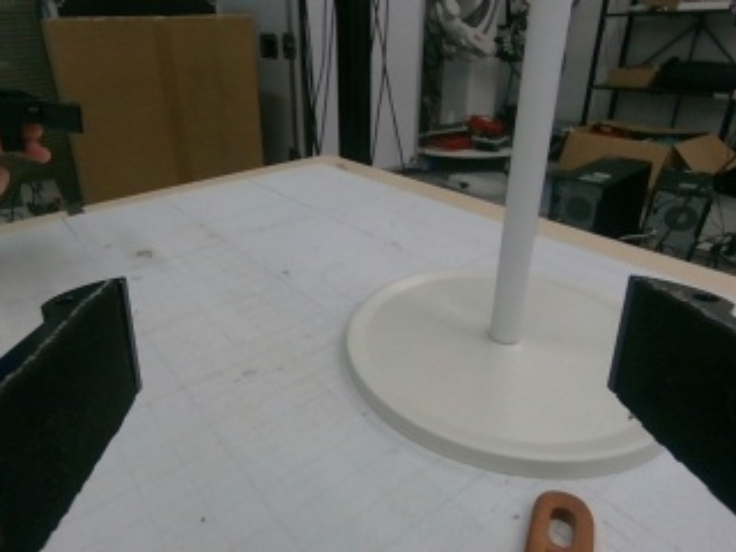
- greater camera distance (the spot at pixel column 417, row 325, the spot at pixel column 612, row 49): The spot at pixel column 612, row 49.
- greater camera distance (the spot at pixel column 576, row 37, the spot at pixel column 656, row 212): The spot at pixel column 576, row 37.
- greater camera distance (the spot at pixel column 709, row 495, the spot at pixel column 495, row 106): The spot at pixel column 495, row 106.
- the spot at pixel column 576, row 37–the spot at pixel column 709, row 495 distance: 368 cm.
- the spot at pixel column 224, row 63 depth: 193 cm.
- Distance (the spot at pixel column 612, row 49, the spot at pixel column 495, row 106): 74 cm.
